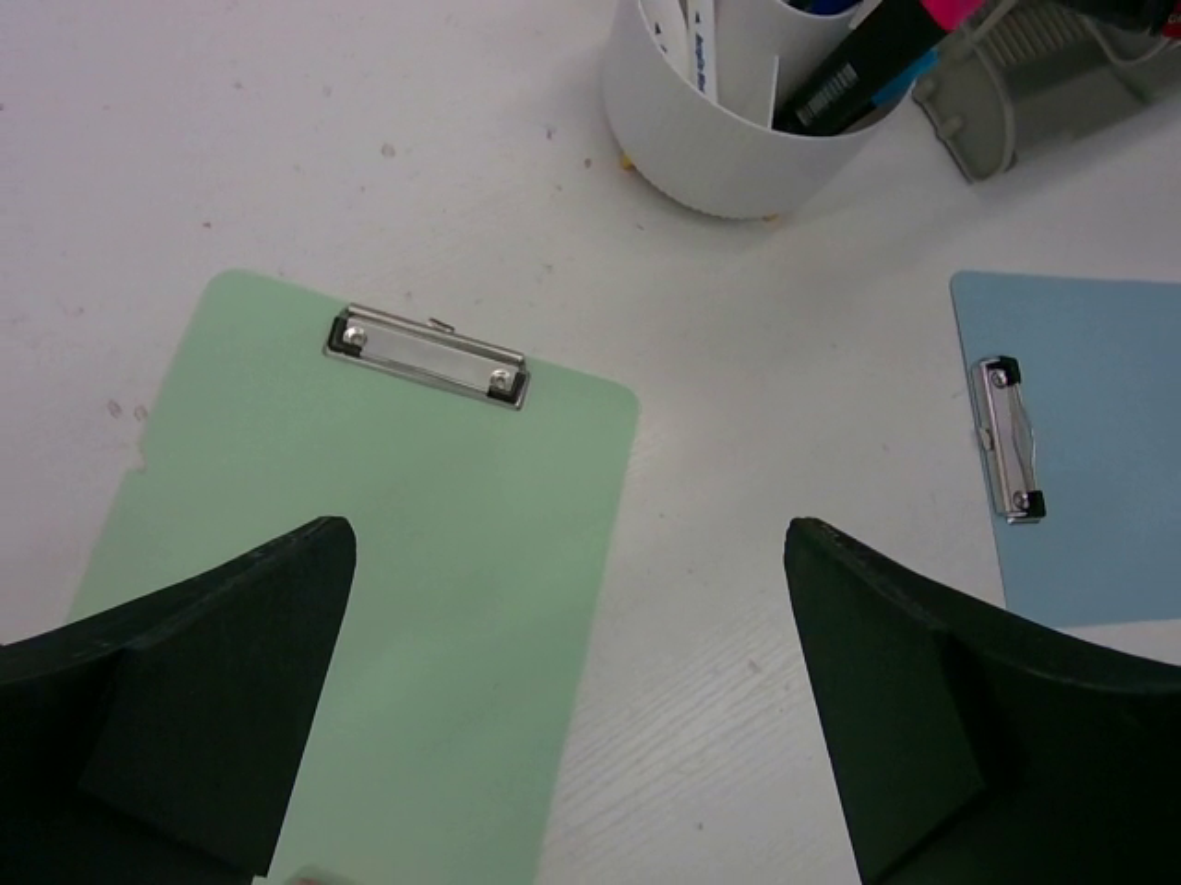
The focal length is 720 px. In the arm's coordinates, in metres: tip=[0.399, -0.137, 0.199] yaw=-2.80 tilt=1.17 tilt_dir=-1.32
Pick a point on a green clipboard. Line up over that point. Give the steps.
Green clipboard: pixel (371, 555)
Where the gripper would land: (494, 602)
Offset right in the picture ≈ -0.057 m
Offset up in the picture ≈ 0.020 m
Picture right, in the arm's axes = (cos(yaw), sin(yaw)) = (cos(-2.80), sin(-2.80)) = (-0.942, -0.335)
Picture up, in the arm's axes = (-sin(yaw), cos(yaw)) = (0.335, -0.942)
Move = offset right × picture right + offset up × picture up = -0.057 × (-0.942, -0.335) + 0.020 × (0.335, -0.942) = (0.060, 0.000) m
Goal = tip + move = (0.399, -0.137) + (0.060, 0.000) = (0.459, -0.137) m
Distance to move = √(0.060² + 0.000²) = 0.060 m
Lined up already (within 0.02 m)? 0.060 ≥ 0.02, so no
